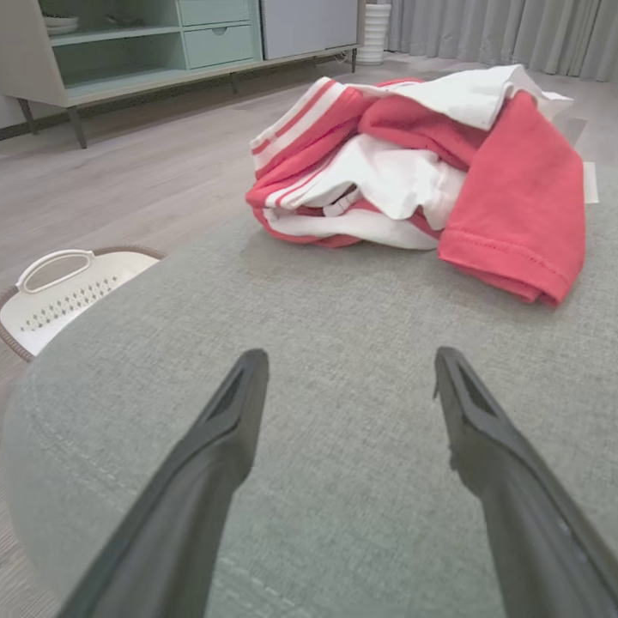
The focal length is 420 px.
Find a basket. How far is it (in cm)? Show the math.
Position in the image: (69, 280)
Opposite edges: (0, 336), (115, 246)
Span in pixels = sqrt((115 - 0)^2 + (336 - 246)^2) = 146 px
Real span: about 20.9 cm
Distance = focal length * real span / span in pixels = 420 * 20.9 / 146 = 60.1 cm
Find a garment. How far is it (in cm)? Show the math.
Position in the image: (404, 164)
Opposite edges: (278, 122), (582, 198)
Span in pixels = sqrt((582 - 278)^2 + (198 - 122)^2) = 313 px
Real span: about 18.3 cm
Distance = focal length * real span / span in pixels = 420 * 18.3 / 313 = 24.6 cm
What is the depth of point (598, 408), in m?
0.17
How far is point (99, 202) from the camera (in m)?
1.12
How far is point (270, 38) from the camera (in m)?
1.97
